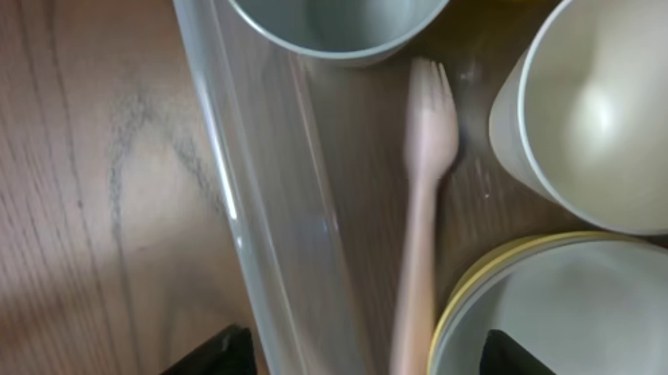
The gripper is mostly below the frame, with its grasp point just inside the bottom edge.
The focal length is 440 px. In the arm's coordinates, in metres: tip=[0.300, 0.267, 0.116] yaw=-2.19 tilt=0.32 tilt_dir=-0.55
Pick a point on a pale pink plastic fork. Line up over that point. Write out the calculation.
Pale pink plastic fork: at (415, 219)
Spot straight below the gripper: (368, 246)
Error right in the image ≈ 0.023 m
Error up in the image ≈ 0.015 m
Image right, in the arm's axes = (cos(yaw), sin(yaw)) = (cos(-2.19), sin(-2.19)) = (-0.580, -0.814)
Image up, in the arm's axes = (-sin(yaw), cos(yaw)) = (0.814, -0.580)
Move = error right × image right + error up × image up = 0.023 × (-0.580, -0.814) + 0.015 × (0.814, -0.580) = (-0.001, -0.027) m
Target = tip + move = (0.300, 0.267) + (-0.001, -0.027) = (0.299, 0.240) m
Length of the move = √((-0.001)² + (-0.027)²) = 0.027 m
Already lined up (within 0.02 m)? 0.027 ≥ 0.02, so no
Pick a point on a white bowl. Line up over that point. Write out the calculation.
White bowl: at (596, 347)
Spot straight below the gripper: (368, 246)
Error right in the image ≈ 0.112 m
Error up in the image ≈ -0.047 m
Image right, in the arm's axes = (cos(yaw), sin(yaw)) = (cos(-2.19), sin(-2.19)) = (-0.580, -0.814)
Image up, in the arm's axes = (-sin(yaw), cos(yaw)) = (0.814, -0.580)
Move = error right × image right + error up × image up = 0.112 × (-0.580, -0.814) + (-0.047) × (0.814, -0.580) = (-0.103, -0.064) m
Target = tip + move = (0.300, 0.267) + (-0.103, -0.064) = (0.197, 0.203) m
Length of the move = √((-0.103)² + (-0.064)²) = 0.121 m
Already lined up (within 0.02 m)? 0.121 ≥ 0.02, so no
